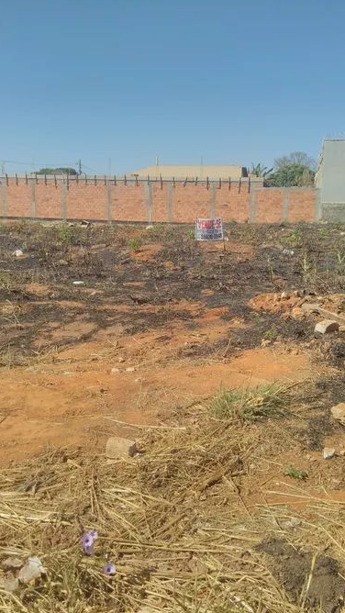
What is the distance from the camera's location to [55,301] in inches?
377

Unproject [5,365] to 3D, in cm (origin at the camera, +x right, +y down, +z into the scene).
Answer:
(-187, 67, 591)

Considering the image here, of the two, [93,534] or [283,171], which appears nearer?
[93,534]

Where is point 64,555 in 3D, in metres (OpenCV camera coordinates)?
(-0.49, 1.13, 2.38)

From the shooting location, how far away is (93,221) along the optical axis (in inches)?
1226

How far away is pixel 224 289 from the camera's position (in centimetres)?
1028

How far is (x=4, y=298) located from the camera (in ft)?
31.6

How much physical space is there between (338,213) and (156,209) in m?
9.90

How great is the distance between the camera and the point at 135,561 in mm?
2394

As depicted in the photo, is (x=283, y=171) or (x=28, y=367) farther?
(x=283, y=171)

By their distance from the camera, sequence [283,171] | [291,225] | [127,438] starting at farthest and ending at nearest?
[283,171], [291,225], [127,438]

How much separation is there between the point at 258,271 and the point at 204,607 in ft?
34.2

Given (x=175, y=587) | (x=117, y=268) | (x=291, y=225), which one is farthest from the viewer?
(x=291, y=225)

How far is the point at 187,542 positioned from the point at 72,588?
0.62 metres

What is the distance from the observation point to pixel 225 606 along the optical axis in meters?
2.10

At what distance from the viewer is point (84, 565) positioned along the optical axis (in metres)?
2.32

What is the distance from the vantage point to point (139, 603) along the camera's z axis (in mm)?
2161

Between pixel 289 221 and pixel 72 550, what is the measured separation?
26.5 meters

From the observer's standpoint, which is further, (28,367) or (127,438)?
(28,367)

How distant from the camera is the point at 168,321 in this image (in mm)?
7881

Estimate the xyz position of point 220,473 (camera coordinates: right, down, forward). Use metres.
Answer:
(0.29, 1.00, 3.16)

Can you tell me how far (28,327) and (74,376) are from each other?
287 cm

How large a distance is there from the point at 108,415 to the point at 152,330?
3.26m
